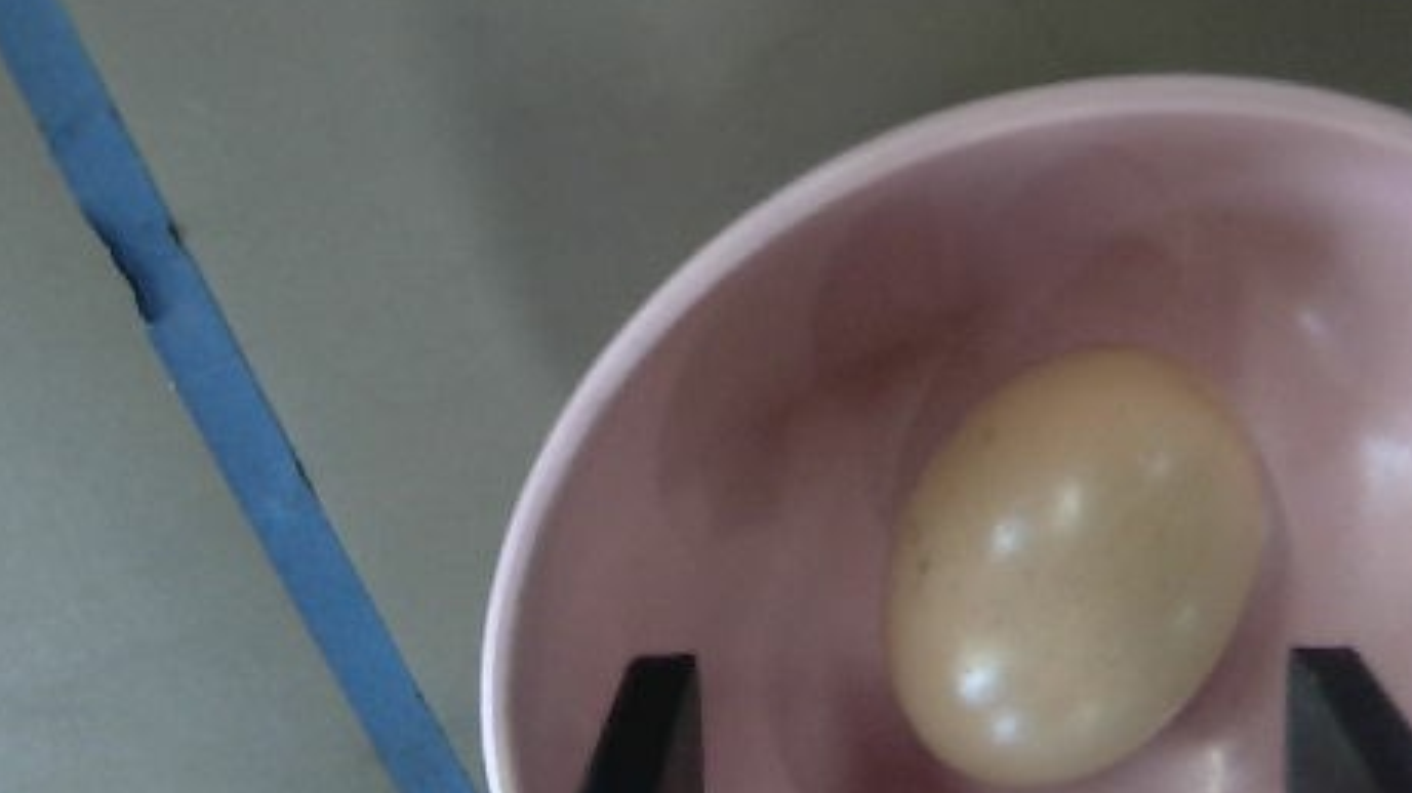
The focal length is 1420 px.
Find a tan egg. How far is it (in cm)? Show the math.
Pixel: (1084, 530)
Opposite edges: (914, 723), (1225, 412)
Apparent size = √((1225 − 914)² + (723 − 412)²) = 440 px
True size ≈ 5.6 cm
Distance = focal length × true size ÷ apparent size = 1420 × 5.6 ÷ 440 = 18.1 cm
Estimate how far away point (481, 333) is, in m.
0.189
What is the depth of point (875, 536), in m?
0.193
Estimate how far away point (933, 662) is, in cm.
17.9
